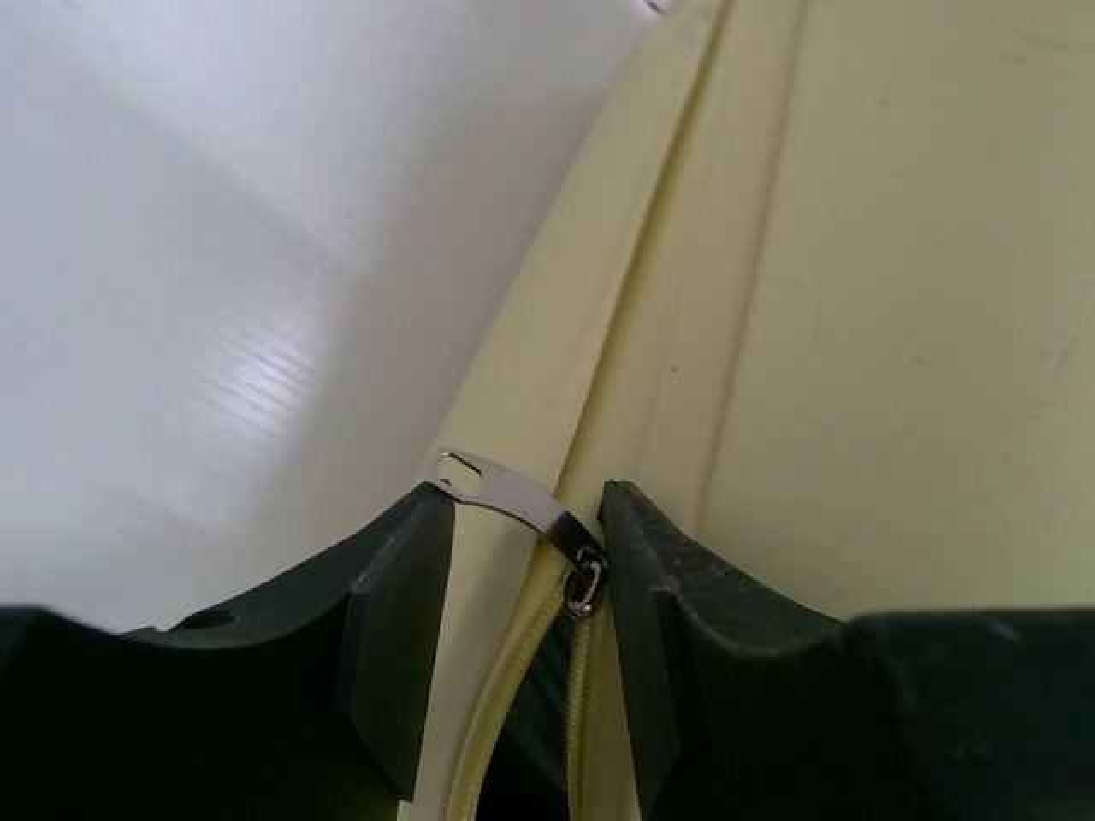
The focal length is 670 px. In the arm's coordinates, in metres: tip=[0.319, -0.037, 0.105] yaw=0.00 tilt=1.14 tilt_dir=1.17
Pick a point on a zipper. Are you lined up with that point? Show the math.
Zipper: pixel (510, 495)
Spot straight below the gripper: (526, 492)
Gap right in the image ≈ -0.015 m
Gap up in the image ≈ 0.000 m
Image right, in the arm's axes = (cos(yaw), sin(yaw)) = (cos(0.00), sin(0.00)) = (1.000, 0.000)
Image up, in the arm's axes = (-sin(yaw), cos(yaw)) = (0.000, 1.000)
Move = gap right × image right + gap up × image up = -0.015 × (1.000, 0.000) + 0.000 × (0.000, 1.000) = (-0.015, 0.000) m
Target = tip + move = (0.319, -0.037) + (-0.015, 0.000) = (0.304, -0.037) m
Distance to move = √((-0.015)² + 0.000²) = 0.015 m
Lined up (within 0.02 m)? 0.015 < 0.02, so yes
